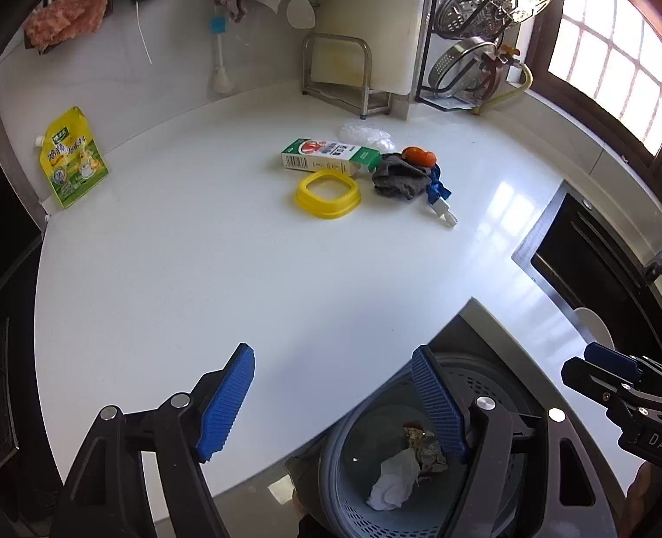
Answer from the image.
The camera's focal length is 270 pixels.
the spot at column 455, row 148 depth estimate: 430 millimeters.
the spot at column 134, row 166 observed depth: 382 millimeters.
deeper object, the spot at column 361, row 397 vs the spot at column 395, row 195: The spot at column 395, row 195.
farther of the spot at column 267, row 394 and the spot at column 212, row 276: The spot at column 212, row 276.
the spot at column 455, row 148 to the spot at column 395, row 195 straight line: 228 millimeters.
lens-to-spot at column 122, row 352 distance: 191 millimeters.
